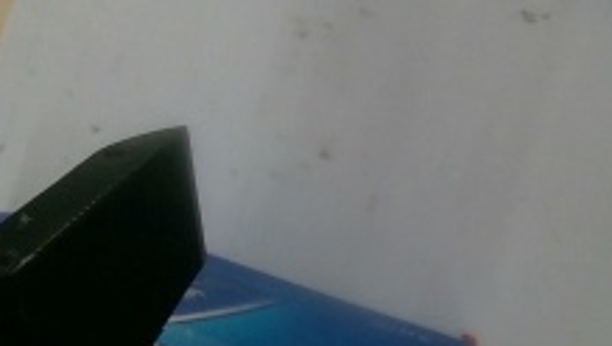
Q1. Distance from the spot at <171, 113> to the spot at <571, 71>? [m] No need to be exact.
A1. 0.25

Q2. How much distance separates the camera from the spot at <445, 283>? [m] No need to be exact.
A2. 0.34

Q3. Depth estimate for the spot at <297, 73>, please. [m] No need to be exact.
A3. 0.38

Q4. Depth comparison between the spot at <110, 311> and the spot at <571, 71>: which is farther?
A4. spot at <571, 71>

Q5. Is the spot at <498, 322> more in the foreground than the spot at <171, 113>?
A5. yes

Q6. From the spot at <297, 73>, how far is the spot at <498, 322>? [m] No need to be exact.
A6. 0.19

